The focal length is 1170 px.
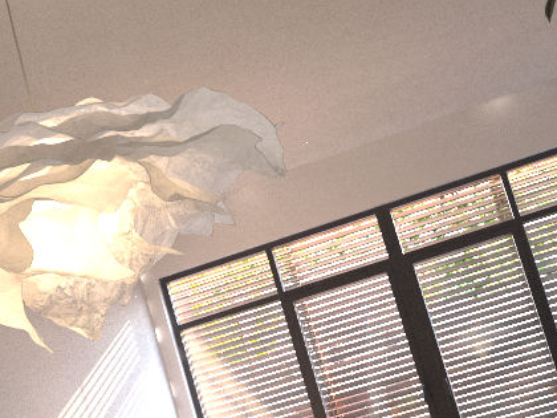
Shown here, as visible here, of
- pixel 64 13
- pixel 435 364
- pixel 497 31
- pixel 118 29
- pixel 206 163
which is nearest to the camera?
pixel 206 163

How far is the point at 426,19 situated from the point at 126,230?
520cm

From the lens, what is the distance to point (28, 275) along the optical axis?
99.0 inches

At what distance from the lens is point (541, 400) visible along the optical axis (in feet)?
34.7

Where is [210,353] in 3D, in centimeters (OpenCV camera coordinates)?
(-66, 141, 1132)

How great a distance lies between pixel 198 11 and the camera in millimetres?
6375

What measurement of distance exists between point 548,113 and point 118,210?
853 cm

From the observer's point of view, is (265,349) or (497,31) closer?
(497,31)

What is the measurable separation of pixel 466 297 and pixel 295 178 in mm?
1940

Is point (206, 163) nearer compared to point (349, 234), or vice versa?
point (206, 163)

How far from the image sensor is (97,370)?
31.3ft

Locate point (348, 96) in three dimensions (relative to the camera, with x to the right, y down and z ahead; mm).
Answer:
(518, -842, 8954)

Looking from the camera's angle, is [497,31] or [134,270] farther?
[497,31]

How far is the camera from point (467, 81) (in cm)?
960

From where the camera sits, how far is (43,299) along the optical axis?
2.76m

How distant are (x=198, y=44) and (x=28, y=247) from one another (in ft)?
15.2

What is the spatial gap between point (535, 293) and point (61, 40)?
5.86 metres

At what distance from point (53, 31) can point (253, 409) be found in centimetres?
593

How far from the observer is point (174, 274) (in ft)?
37.5

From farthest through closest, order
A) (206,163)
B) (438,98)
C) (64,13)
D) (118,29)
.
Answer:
(438,98) → (118,29) → (64,13) → (206,163)

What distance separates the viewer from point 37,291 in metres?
2.70

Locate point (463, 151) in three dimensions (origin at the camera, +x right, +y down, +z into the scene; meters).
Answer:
(1.67, -0.51, 10.84)

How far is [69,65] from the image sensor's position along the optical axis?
6.58 metres
